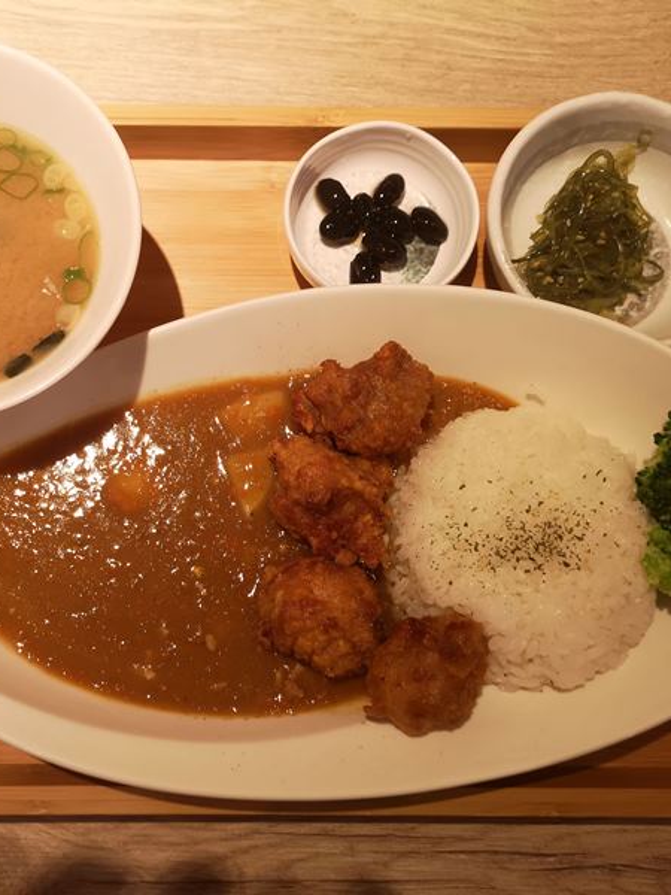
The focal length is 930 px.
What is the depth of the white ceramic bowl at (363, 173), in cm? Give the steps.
Edges: (283, 204), (479, 204)
Actual span ≈ 8.0 cm
Span in pixels = 479 − 283 = 196 px
Distance from the camera = focal length × actual span / span in pixels = 930 × 8.0 / 196 = 38.0 cm
